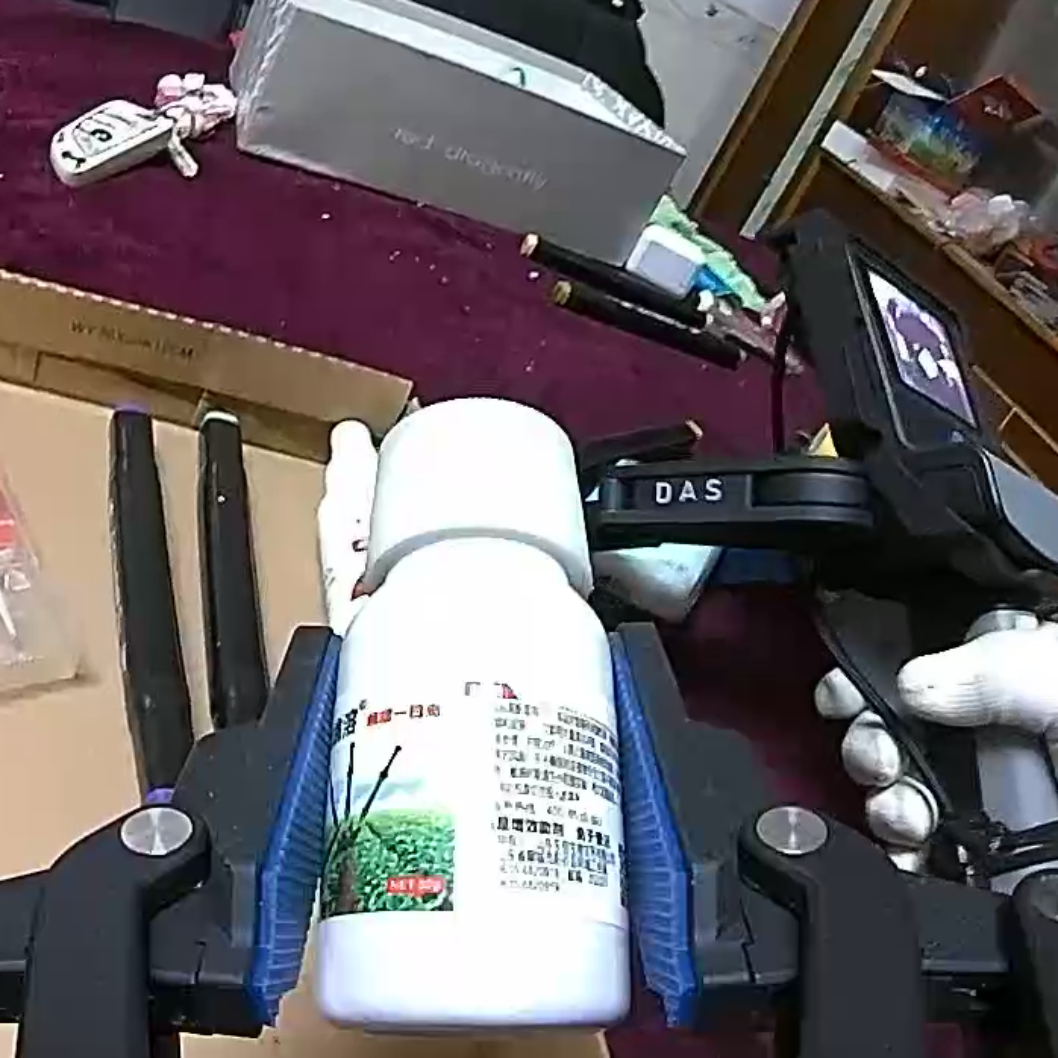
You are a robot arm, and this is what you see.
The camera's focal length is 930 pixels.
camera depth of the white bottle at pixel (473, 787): 3.5 inches
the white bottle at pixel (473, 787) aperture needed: 1.2 inches
